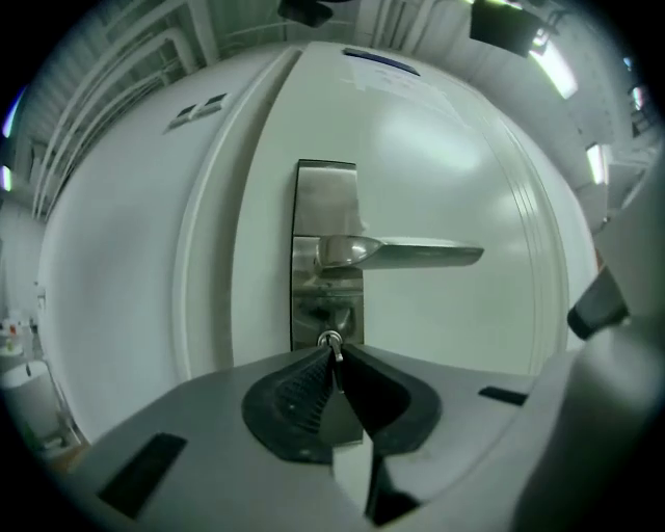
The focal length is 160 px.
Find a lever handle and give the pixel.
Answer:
(401,251)

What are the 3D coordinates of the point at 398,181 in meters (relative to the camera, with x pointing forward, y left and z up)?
(0.198, -0.091, 0.121)

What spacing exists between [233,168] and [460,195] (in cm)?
36.7

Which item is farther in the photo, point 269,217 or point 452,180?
point 452,180

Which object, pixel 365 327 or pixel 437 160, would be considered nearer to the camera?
pixel 365 327

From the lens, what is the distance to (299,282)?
0.144 m

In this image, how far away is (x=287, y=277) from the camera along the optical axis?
153 millimetres

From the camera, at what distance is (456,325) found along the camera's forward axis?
6.67 inches

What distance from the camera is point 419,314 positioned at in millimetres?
167

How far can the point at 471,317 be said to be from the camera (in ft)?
0.572

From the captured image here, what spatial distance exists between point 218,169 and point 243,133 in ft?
0.282

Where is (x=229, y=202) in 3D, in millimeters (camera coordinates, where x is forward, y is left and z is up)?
(180, 142, 87)

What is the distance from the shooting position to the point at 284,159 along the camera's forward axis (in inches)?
6.98

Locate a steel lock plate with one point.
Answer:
(325, 249)

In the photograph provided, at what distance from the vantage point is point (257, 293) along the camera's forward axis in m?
0.150

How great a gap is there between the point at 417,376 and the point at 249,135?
35.6 cm

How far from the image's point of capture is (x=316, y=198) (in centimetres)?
15.7

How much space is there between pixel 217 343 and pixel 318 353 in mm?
145

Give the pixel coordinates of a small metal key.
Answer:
(337, 354)
